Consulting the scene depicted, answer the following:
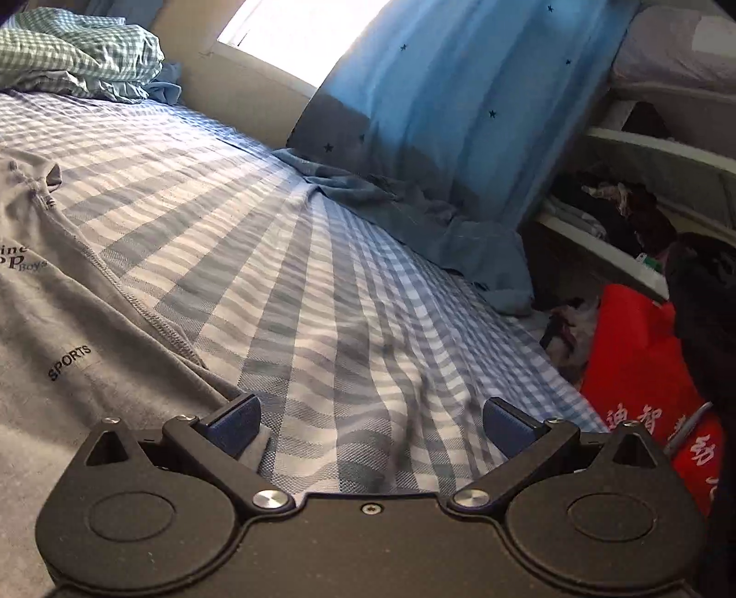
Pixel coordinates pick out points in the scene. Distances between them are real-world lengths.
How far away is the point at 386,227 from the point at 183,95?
0.93 metres

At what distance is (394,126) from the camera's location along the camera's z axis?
3.648 feet

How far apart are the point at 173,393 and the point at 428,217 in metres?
1.12

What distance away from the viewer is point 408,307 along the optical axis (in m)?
0.45

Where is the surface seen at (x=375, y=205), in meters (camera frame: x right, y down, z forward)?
(0.007, -0.319, 0.951)

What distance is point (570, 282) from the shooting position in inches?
46.29

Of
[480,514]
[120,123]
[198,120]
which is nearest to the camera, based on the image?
[480,514]

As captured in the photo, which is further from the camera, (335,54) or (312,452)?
(335,54)

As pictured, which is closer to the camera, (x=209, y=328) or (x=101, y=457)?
(x=101, y=457)

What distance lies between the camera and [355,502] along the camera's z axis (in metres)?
0.06

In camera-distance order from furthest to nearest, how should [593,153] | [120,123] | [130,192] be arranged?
[593,153]
[120,123]
[130,192]

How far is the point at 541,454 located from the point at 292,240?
1.265ft

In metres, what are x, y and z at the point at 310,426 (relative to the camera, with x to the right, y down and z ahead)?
(-0.033, 0.057, 0.172)

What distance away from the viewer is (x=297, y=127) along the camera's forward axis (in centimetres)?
103.2

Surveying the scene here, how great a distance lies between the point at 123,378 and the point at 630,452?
162mm

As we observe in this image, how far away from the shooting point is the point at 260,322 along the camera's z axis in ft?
0.75

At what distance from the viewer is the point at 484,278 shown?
0.99 m

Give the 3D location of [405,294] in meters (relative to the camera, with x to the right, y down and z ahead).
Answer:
(0.045, -0.033, 0.486)

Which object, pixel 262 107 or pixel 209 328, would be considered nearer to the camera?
pixel 209 328

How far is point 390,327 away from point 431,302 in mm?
132

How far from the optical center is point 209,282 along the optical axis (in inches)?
8.94

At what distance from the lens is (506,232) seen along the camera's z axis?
3.591ft

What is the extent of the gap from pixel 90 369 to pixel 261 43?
1412 millimetres
